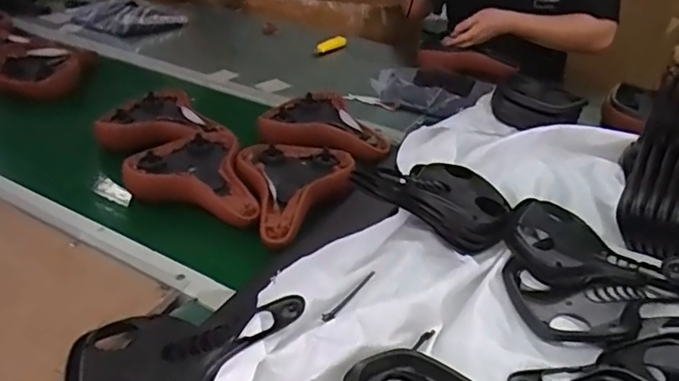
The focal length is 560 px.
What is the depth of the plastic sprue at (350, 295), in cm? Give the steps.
Opposite edges: (322, 320), (375, 272)
True size ≈ 8.8 cm
Size in the image = √((375 − 322)² + (320 − 272)²) = 72 px
Distance = focal length × true size ÷ size in the image = 560 × 8.8 ÷ 72 = 68.4 cm
